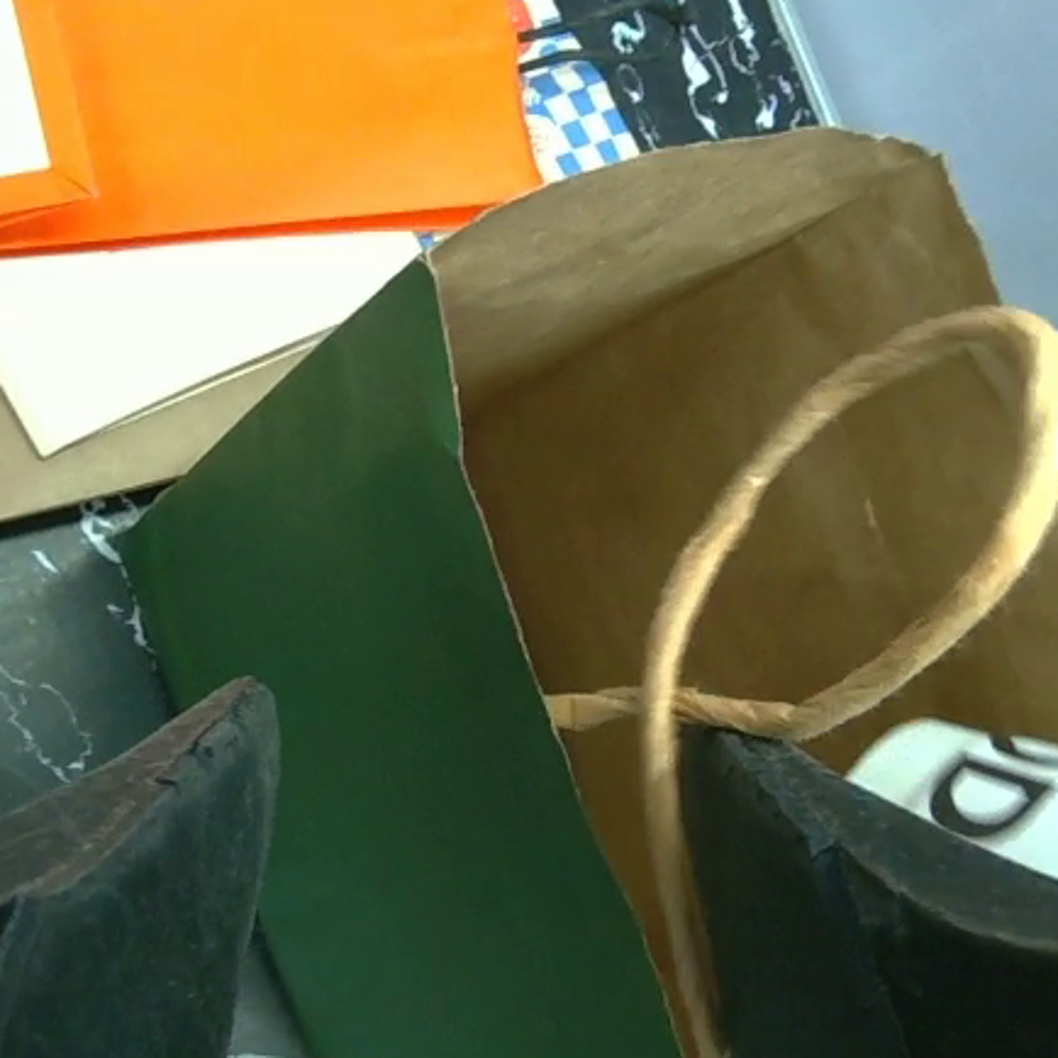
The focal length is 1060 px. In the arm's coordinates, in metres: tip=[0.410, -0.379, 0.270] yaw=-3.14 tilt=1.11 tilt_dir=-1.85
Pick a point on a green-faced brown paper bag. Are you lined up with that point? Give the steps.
Green-faced brown paper bag: at (405, 554)
Where the gripper would land if lowered vertically: (177, 727)
Offset right in the picture ≈ -0.001 m
Offset up in the picture ≈ 0.025 m
Picture right, in the arm's axes = (cos(yaw), sin(yaw)) = (cos(-3.14), sin(-3.14)) = (-1.000, -0.002)
Picture up, in the arm's axes = (-sin(yaw), cos(yaw)) = (0.002, -1.000)
Move = offset right · picture right + offset up · picture up = -0.001 · (-1.000, -0.002) + 0.025 · (0.002, -1.000) = (0.001, -0.025) m
New position = tip + move = (0.410, -0.379) + (0.001, -0.025) = (0.411, -0.404) m
Distance to move = √(0.001² + (-0.025)²) = 0.025 m
Lined up (within 0.02 m)? 0.025 ≥ 0.02, so no
